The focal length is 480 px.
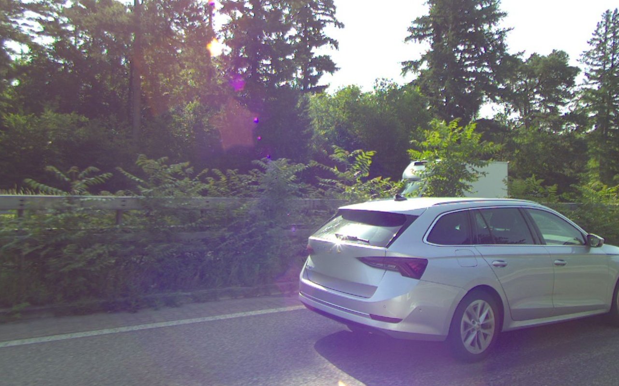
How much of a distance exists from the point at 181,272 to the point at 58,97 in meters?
48.6

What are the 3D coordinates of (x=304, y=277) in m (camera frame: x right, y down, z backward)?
(-0.04, 0.58, -3.41)

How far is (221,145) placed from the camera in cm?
3362

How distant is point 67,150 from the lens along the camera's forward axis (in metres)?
31.4

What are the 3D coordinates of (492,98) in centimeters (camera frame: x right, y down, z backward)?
(1780, -884, -4762)

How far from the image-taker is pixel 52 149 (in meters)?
29.8

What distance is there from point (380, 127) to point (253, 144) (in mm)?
10564

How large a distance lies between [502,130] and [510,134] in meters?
1.31

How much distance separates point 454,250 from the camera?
4.38m

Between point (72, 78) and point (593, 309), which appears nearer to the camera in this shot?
point (593, 309)

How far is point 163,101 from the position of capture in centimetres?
4772

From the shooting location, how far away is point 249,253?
10.5ft

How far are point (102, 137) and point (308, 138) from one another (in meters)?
15.1

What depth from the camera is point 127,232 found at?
6504 mm

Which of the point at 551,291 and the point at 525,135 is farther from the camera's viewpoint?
the point at 525,135

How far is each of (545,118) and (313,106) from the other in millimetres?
29764

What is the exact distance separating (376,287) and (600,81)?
2985 inches

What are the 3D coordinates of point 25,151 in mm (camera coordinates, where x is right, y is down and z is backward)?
(-17724, -2498, -28732)

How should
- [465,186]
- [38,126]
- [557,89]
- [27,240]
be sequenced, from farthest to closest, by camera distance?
[557,89] > [38,126] > [465,186] > [27,240]

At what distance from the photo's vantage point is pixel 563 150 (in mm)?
53239

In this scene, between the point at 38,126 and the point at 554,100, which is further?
the point at 554,100

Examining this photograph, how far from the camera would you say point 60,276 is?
5771mm

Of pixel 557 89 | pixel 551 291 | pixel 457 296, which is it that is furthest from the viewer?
pixel 557 89
